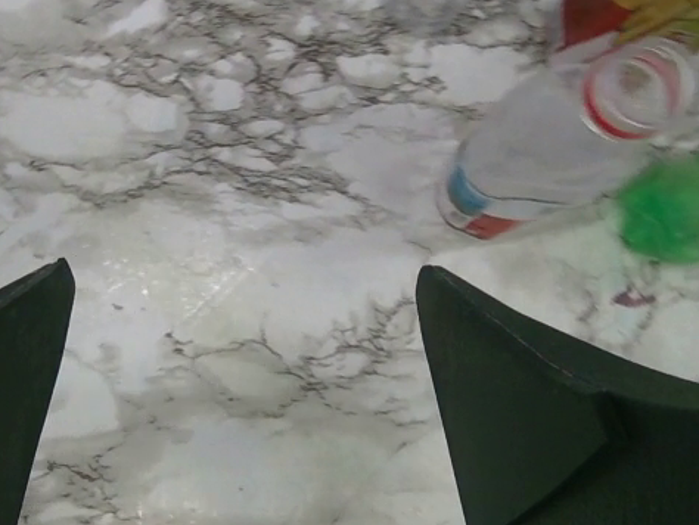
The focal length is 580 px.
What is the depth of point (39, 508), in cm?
30.5
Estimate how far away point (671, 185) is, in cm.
32.5
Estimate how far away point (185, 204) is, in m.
0.339
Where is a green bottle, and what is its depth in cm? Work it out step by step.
Location: (680, 205)
Edges: (676, 160), (676, 261)
Apparent size = 261 − 160 = 101 px
Physical size ≈ 5.9 cm
Distance = focal length × physical size ÷ apparent size = 580 × 5.9 ÷ 101 = 33.9 cm
